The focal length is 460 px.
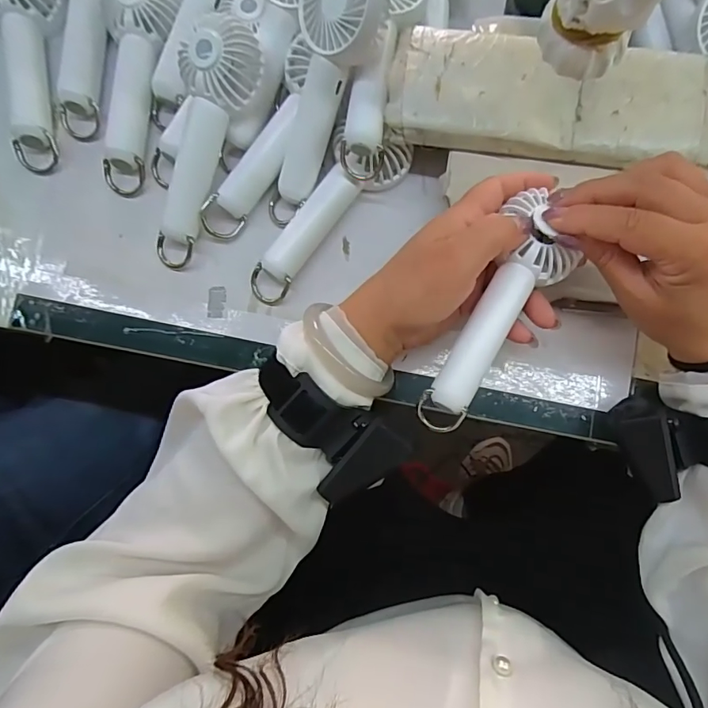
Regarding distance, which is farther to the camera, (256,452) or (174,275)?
(174,275)

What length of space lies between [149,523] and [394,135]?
0.29 metres

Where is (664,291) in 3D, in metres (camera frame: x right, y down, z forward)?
(0.168, -0.034, 0.231)

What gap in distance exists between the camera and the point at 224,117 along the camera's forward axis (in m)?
0.35

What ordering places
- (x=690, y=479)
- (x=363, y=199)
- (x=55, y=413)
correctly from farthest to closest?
(x=55, y=413) → (x=363, y=199) → (x=690, y=479)

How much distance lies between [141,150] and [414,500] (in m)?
0.40

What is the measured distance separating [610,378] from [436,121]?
21.4 cm

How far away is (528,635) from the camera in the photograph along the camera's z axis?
249mm

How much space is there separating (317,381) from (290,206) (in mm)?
162

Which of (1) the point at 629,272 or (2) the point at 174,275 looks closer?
(1) the point at 629,272

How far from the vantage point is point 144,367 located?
3.041 feet

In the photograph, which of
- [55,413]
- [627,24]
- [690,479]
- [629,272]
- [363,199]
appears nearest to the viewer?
[627,24]

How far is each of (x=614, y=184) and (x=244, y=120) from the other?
0.26 meters

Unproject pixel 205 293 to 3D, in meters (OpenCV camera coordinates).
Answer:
(-0.106, -0.044, 0.366)

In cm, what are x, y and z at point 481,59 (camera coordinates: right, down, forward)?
(8.7, -19.5, 30.9)

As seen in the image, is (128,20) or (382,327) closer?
(382,327)

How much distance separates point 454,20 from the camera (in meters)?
0.37

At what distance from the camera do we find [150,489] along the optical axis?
1.009 feet

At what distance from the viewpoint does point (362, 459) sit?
284 millimetres

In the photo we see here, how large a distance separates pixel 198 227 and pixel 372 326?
17.3 cm

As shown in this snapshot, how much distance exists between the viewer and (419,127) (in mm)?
312

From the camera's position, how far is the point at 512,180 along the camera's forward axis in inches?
11.16

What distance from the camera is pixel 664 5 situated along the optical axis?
327 millimetres
